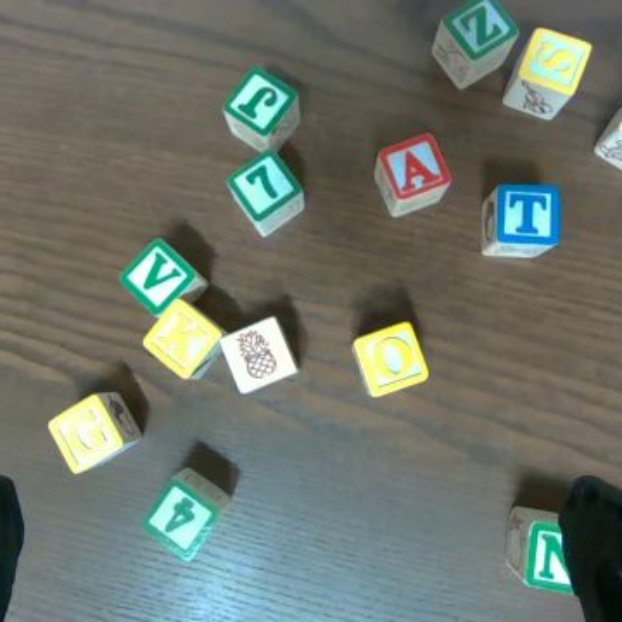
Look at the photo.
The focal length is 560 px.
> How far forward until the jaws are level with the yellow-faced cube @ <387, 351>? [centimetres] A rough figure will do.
17 cm
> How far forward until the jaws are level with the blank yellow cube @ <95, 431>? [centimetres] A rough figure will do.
15 cm
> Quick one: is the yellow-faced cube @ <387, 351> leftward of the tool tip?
No
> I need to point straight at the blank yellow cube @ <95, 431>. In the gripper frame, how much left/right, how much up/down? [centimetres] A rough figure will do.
Left 9 cm; down 10 cm
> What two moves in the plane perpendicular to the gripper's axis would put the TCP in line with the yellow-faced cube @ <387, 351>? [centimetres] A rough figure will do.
Right 5 cm; down 7 cm
